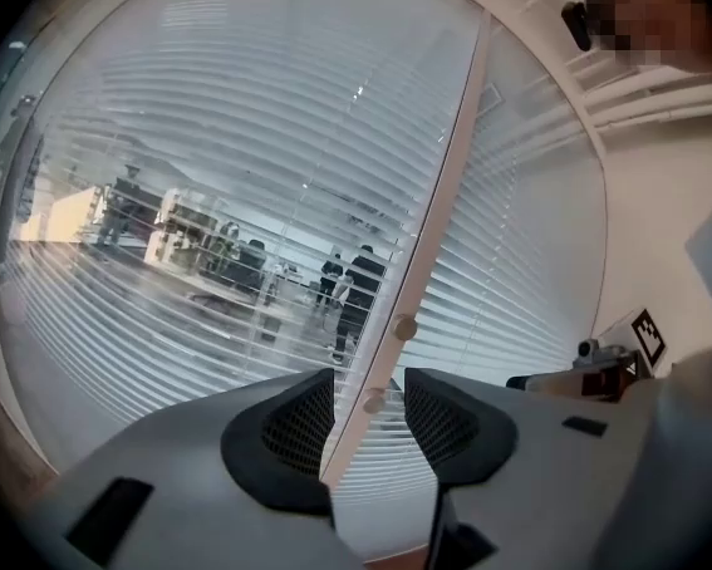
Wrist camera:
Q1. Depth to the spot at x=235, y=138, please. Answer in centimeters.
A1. 18.2

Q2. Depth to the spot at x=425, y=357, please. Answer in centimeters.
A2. 29.1

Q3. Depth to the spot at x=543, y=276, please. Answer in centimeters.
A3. 35.8

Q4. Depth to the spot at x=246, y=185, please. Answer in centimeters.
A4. 19.5

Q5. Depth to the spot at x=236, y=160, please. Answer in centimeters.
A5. 18.7

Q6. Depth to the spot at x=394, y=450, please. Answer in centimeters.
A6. 30.1

